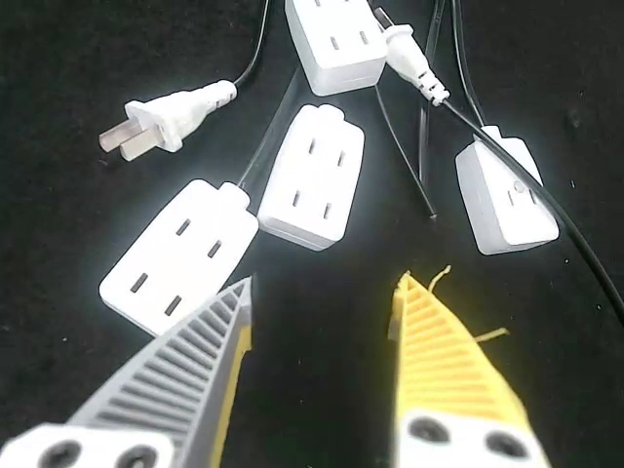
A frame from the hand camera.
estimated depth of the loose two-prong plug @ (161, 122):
14.7 centimetres
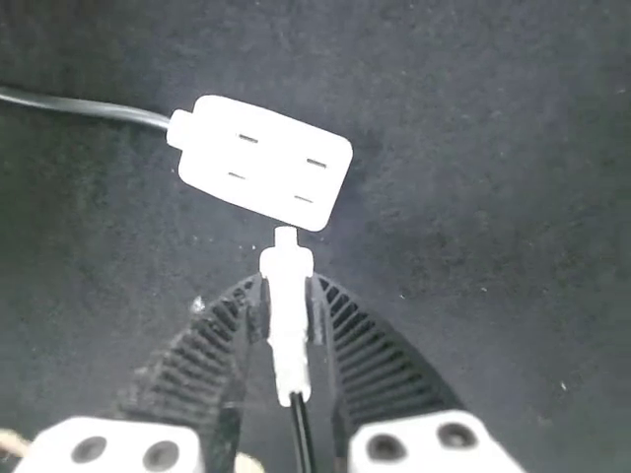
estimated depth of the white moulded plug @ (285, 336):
11.8 centimetres
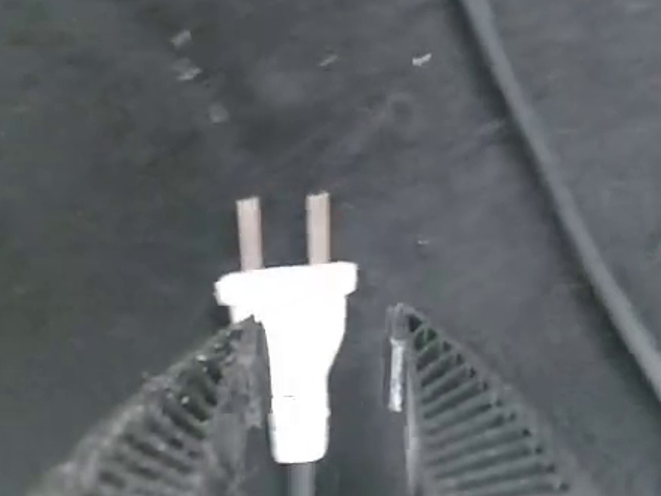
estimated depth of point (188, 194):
13.0 centimetres
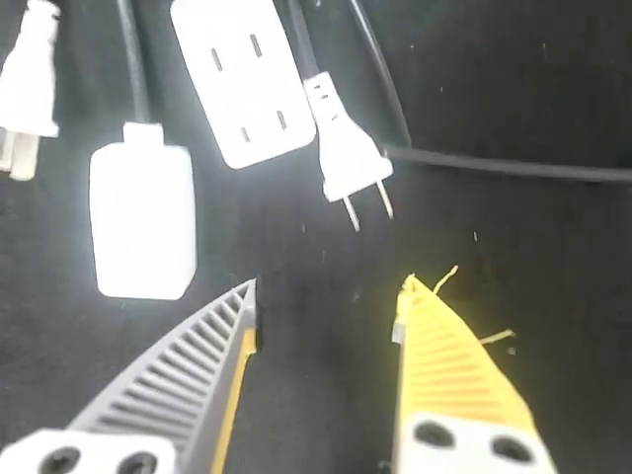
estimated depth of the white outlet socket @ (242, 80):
13.4 centimetres
